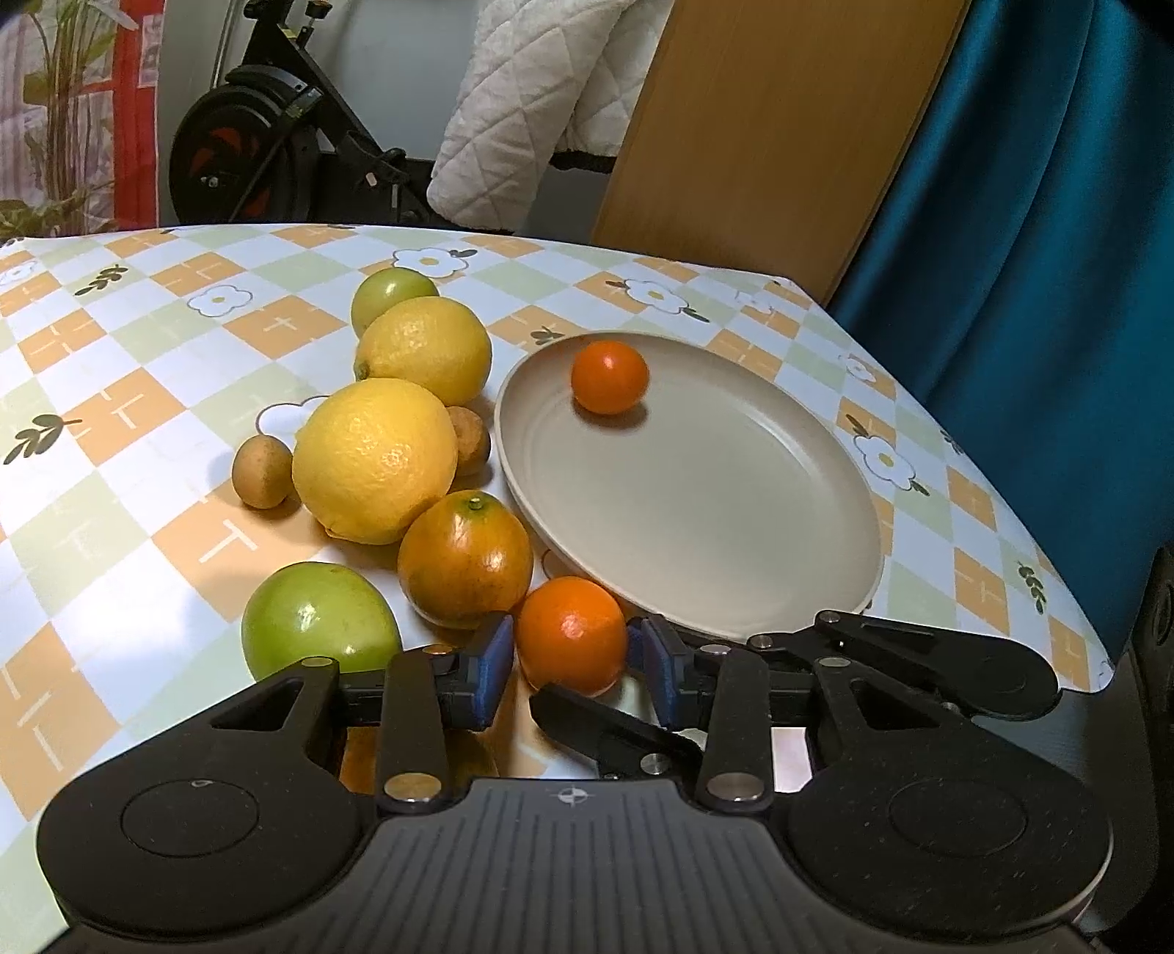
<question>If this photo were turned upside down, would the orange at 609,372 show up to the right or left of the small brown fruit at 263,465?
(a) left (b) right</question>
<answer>a</answer>
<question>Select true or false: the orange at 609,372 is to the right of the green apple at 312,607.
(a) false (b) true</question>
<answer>b</answer>
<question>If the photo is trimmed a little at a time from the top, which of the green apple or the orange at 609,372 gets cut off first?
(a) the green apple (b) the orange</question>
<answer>b</answer>
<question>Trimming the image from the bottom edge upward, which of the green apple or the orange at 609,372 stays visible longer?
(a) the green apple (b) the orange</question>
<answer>b</answer>
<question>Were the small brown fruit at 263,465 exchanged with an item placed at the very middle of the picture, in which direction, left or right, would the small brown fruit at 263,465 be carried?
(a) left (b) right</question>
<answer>b</answer>
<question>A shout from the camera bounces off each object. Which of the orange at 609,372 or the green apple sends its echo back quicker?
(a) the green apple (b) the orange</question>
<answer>a</answer>
